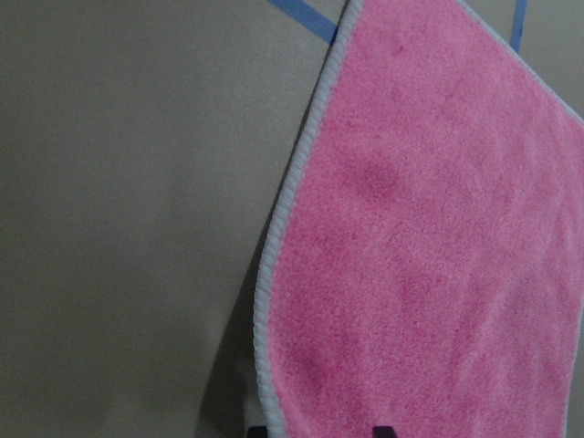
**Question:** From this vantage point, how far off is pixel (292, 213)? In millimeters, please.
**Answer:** Approx. 172 millimetres.

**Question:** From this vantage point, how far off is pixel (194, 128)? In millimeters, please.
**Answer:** Approx. 156 millimetres.

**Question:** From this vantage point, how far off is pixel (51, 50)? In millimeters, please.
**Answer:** Approx. 133 millimetres.

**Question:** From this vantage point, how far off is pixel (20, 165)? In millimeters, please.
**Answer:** Approx. 128 millimetres.

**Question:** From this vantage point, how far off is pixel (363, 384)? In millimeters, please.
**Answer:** Approx. 184 millimetres.

